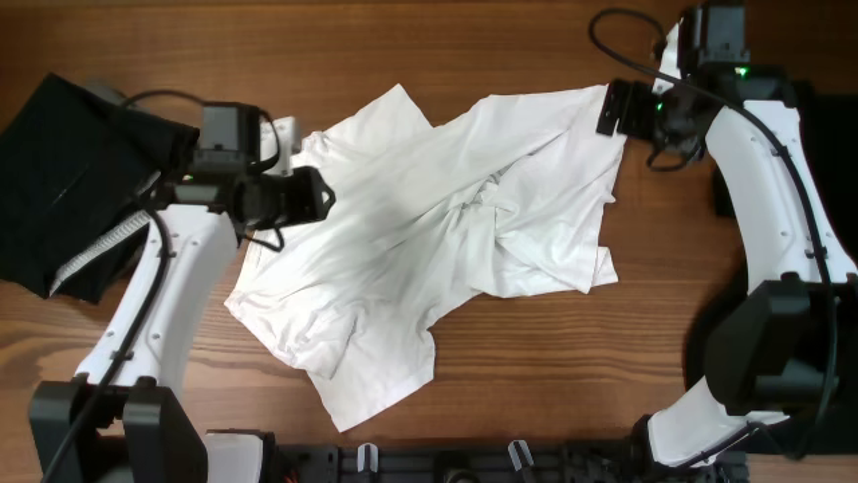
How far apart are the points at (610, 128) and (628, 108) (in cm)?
3.5
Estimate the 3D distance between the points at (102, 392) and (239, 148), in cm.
28.2
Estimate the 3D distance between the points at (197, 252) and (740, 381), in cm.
44.0
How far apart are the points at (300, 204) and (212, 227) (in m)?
0.20
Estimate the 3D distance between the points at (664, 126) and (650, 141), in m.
0.04
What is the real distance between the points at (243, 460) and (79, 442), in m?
0.22
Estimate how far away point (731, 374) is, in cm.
47.8
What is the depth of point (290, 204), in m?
0.71
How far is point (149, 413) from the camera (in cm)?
40.2
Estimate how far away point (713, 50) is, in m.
0.60
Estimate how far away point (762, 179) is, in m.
0.49
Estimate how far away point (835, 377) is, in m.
0.46
